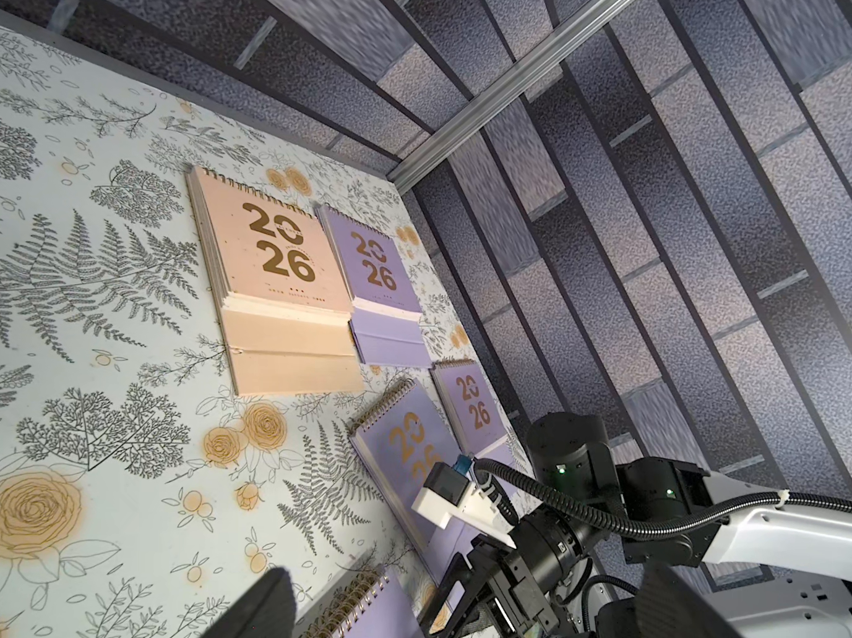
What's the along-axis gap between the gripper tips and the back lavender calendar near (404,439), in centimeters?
32.1
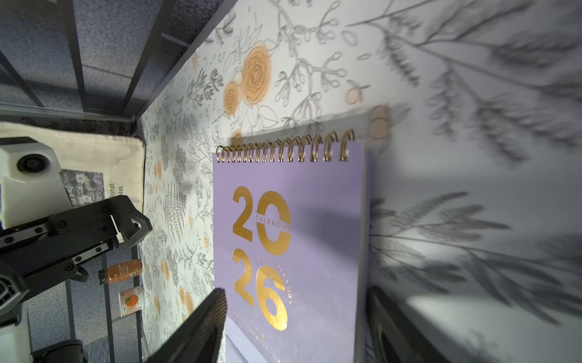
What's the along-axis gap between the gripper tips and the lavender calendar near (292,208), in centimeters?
2.7
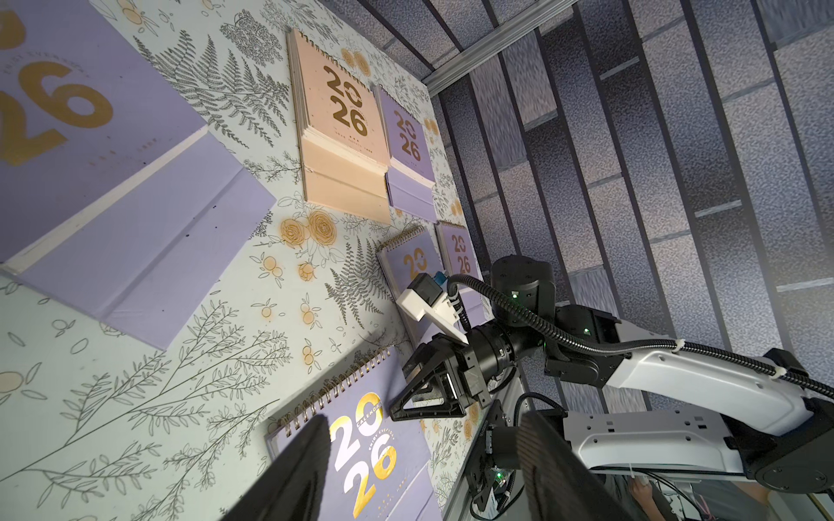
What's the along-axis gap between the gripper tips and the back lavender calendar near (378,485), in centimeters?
10.7
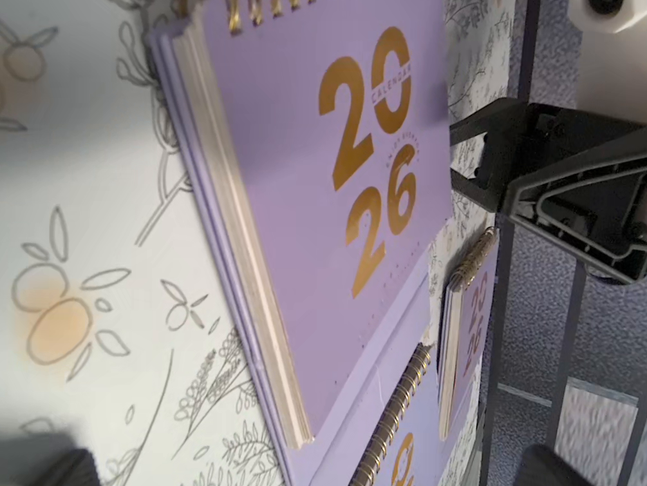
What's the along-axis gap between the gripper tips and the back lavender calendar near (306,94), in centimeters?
6.8
